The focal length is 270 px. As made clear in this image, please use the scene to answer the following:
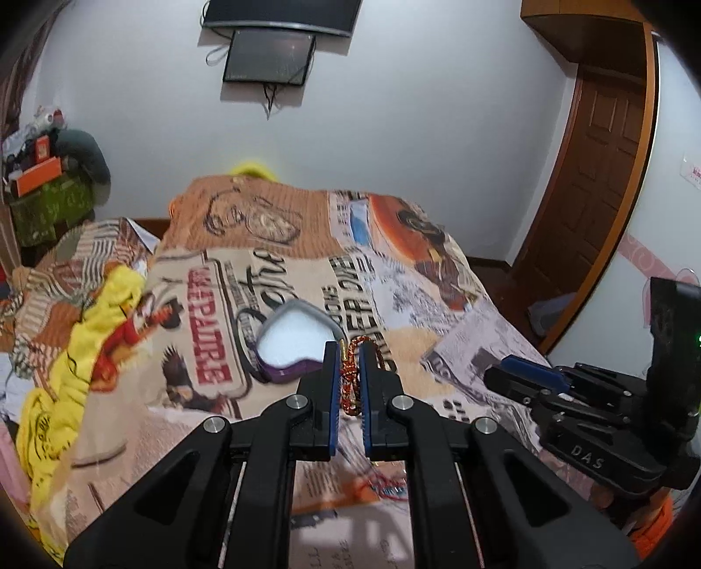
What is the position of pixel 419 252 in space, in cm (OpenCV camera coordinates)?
(18.0, -7.7, 68.5)

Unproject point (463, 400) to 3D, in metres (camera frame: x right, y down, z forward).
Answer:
(0.122, 0.129, 0.255)

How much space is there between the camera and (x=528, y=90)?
121.1 cm

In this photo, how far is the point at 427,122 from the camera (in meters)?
1.29

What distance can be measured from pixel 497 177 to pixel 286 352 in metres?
1.92

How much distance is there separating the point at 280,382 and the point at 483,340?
12.35 inches

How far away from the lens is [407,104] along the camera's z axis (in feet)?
3.98

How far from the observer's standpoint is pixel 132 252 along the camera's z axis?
0.67 meters

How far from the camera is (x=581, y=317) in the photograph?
90.6 cm

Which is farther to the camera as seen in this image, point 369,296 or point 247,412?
point 369,296

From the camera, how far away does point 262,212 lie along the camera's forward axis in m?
0.59

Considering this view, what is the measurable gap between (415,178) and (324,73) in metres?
0.81

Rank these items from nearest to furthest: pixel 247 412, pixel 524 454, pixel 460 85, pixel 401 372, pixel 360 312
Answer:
pixel 524 454 → pixel 247 412 → pixel 401 372 → pixel 360 312 → pixel 460 85

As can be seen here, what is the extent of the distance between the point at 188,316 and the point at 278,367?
0.14 meters

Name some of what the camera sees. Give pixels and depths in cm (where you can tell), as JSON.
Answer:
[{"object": "open purple heart-shaped jewelry box", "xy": [291, 339], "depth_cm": 28.7}, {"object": "wooden door", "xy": [591, 174]}]

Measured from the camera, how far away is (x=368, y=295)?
420 millimetres

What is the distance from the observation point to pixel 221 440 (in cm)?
5.8

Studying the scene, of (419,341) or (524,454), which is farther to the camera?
(419,341)
